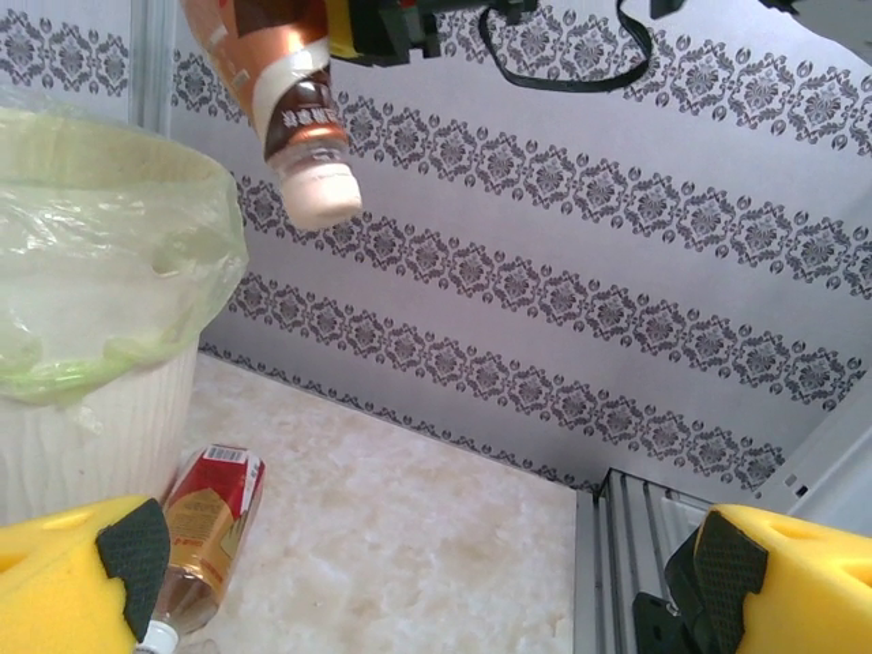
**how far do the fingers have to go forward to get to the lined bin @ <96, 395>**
The lined bin @ <96, 395> is 21.1 centimeters ahead.

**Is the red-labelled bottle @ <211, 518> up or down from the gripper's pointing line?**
Shift down.

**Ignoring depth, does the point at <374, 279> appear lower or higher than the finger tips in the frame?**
In the frame, the point at <374, 279> appears higher than the finger tips.

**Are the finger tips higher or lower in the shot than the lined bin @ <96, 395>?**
In the shot, the finger tips appear lower than the lined bin @ <96, 395>.

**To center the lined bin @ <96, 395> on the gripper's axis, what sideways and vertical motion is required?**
Move 21.0 centimeters left and 11.0 centimeters down.

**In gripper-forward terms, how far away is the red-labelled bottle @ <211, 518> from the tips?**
Approx. 22.8 centimeters.

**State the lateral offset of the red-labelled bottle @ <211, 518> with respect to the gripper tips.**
It's 16.4 centimeters left.

